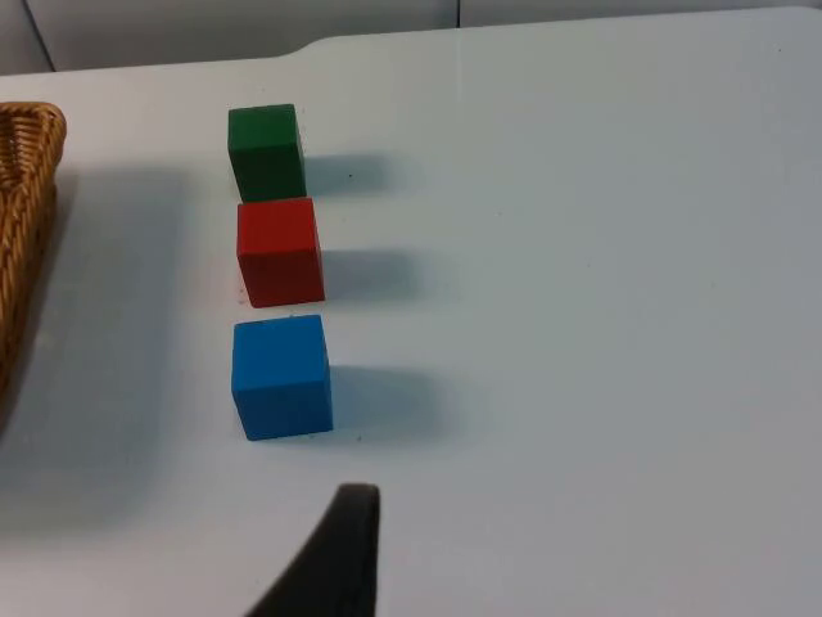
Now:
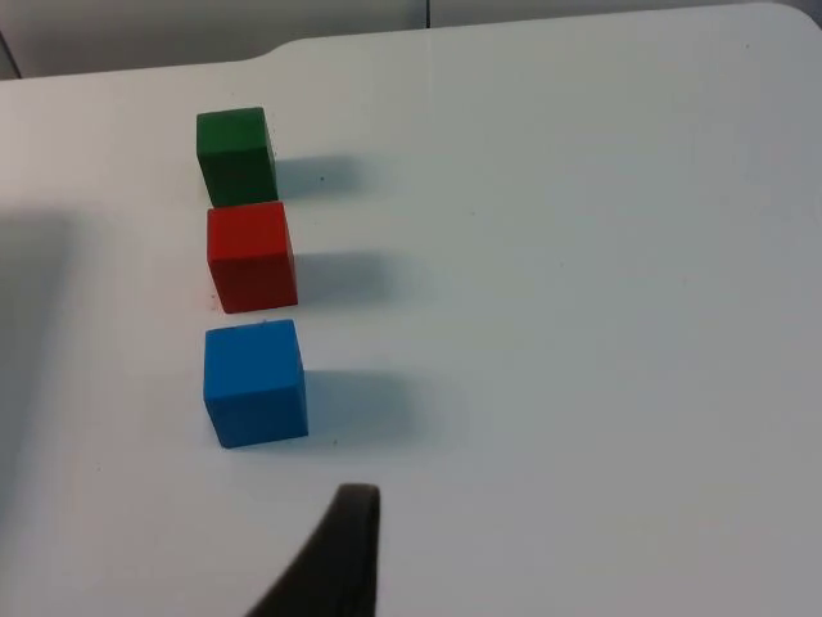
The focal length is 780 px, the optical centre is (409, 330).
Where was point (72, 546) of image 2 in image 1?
[101, 532]
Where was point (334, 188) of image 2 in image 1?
[362, 185]
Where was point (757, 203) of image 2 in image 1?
[786, 207]
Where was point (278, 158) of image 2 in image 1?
[307, 155]
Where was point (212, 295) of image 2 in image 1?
[241, 289]
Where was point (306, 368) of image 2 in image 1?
[332, 363]
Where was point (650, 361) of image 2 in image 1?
[675, 364]
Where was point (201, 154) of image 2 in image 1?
[232, 150]
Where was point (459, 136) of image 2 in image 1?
[487, 136]
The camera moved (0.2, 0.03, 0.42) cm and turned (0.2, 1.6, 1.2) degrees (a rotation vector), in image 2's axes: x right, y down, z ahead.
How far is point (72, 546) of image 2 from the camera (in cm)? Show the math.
Same point in image 1: (101, 532)
Lens distortion: small
With the camera's turn undone = (101, 532) rotated by (-0.2, -1.6, -1.2) degrees = (80, 544)
Disparity in x = 80 - 72 = 8 px, too small to triangulate
Depth by eye ≈ 41.1 cm
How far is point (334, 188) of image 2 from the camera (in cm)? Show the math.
Same point in image 1: (362, 185)
Lens distortion: small
With the camera's turn undone = (362, 185) rotated by (-0.2, -1.6, -1.2) degrees = (337, 189)
Disparity in x = 337 - 334 = 3 px, too small to triangulate
Depth by eye ≈ 59.0 cm
